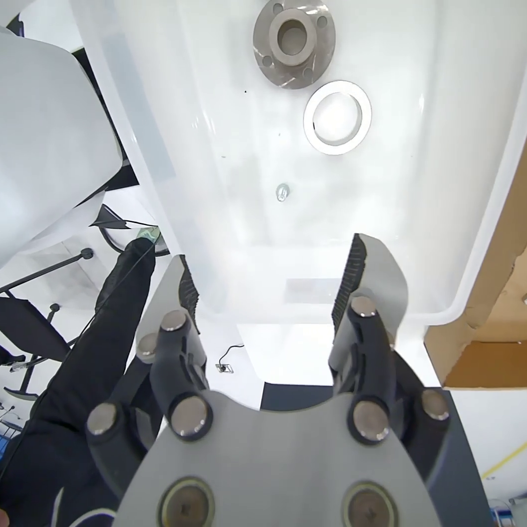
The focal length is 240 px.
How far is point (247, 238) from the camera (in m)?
0.263
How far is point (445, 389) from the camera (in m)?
0.266
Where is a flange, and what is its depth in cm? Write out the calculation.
Location: (321, 55)
Edge pixels: (252, 44), (335, 44)
Size in the image = 335 - 252 = 83 px
Actual size ≈ 5.6 cm
Depth = focal length × actual size / size in the image = 240 × 5.6 / 83 = 16.2 cm
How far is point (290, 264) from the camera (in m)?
0.278
